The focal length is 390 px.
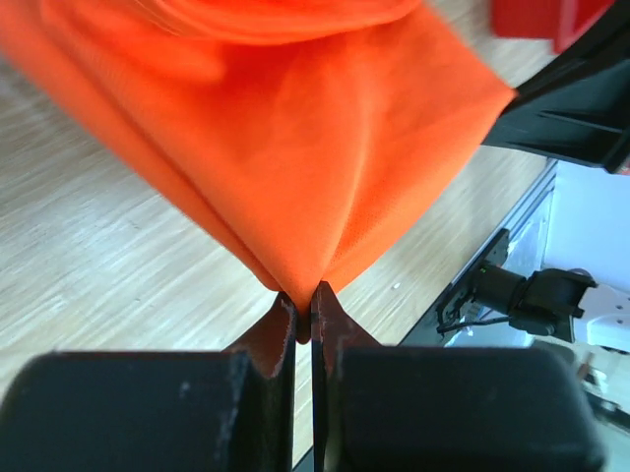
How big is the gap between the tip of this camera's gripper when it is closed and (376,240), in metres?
0.036

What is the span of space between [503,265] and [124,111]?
0.657 meters

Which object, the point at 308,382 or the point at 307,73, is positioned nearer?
the point at 307,73

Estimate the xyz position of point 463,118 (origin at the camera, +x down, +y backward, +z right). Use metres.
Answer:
(-0.062, -0.199, 0.076)

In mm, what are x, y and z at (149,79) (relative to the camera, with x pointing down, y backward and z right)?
(-64, -153, -67)

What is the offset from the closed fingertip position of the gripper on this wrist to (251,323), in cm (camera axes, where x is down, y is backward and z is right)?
(4.7, -14.8, -4.6)

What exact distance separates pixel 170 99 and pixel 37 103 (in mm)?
64

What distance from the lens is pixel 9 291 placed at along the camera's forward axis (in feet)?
0.590

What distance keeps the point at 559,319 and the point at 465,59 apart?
1.325 ft

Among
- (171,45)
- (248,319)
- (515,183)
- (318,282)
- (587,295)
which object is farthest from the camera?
(515,183)

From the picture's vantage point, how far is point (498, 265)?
62.6cm

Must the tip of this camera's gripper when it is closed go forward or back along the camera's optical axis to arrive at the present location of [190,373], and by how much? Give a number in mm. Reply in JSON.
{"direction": "back", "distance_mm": 116}

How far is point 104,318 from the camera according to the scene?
0.216 meters

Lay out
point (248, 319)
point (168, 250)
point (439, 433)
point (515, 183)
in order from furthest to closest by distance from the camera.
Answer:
point (515, 183)
point (248, 319)
point (168, 250)
point (439, 433)

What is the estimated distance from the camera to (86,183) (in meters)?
0.189

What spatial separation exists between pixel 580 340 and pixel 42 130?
1.845 ft

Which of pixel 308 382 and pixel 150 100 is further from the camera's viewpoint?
pixel 308 382

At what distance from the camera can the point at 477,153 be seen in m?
0.478

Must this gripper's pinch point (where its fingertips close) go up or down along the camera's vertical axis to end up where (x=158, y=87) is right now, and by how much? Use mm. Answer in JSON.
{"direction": "up", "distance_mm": 79}

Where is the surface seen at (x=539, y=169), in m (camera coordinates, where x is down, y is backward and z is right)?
(-0.120, -0.667, 0.390)

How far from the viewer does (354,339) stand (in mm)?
87

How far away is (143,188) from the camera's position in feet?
0.684

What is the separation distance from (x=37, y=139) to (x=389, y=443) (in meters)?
0.200

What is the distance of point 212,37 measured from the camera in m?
0.170

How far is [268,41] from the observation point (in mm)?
180

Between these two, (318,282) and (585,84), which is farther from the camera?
(585,84)

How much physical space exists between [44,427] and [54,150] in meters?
0.185
